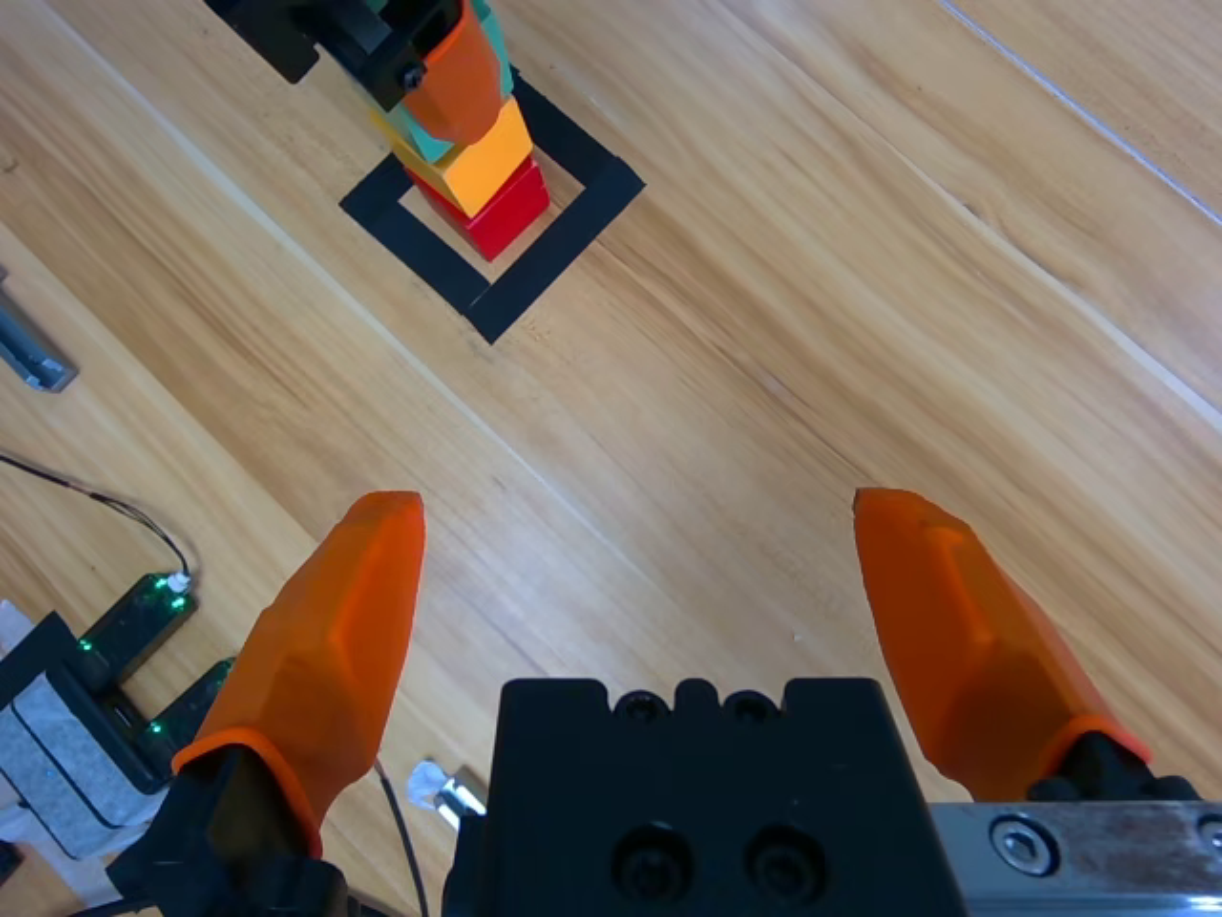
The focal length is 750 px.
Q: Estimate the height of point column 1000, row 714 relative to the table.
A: 224mm
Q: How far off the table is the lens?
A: 330mm
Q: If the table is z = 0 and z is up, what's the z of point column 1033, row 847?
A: 251mm
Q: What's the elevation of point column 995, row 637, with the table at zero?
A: 226mm
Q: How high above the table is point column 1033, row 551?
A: 0mm
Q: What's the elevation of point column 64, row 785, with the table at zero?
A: 21mm
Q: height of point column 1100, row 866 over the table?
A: 253mm
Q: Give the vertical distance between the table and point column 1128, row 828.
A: 250mm
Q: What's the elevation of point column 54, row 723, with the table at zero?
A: 21mm
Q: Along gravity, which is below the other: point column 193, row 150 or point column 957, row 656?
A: Point column 193, row 150
